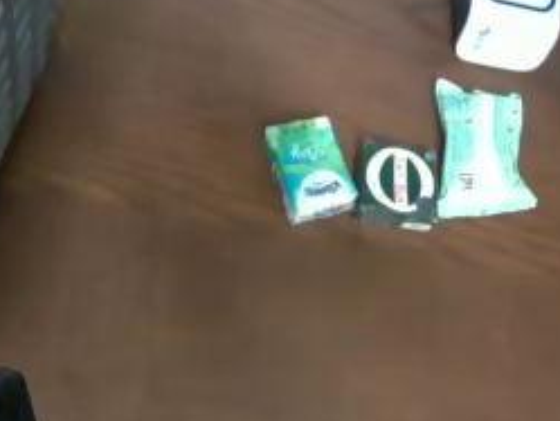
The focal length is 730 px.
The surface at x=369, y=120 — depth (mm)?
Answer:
619 millimetres
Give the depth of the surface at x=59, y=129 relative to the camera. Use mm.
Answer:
568 millimetres
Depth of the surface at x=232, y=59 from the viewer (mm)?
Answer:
620 millimetres
